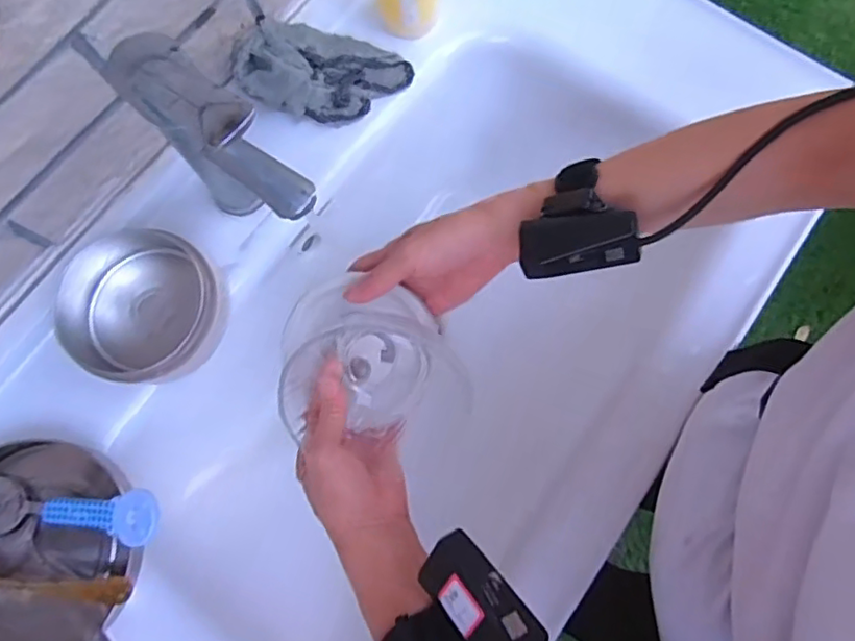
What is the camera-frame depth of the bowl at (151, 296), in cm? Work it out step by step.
Edge pixels: (55, 305), (228, 305)
Actual size across the line of sight ~ 13.3 cm
Apparent size = 228 - 55 = 173 px
Focal length ~ 620 px
Depth = focal length * actual size / apparent size = 620 * 13.3 / 173 = 47.7 cm
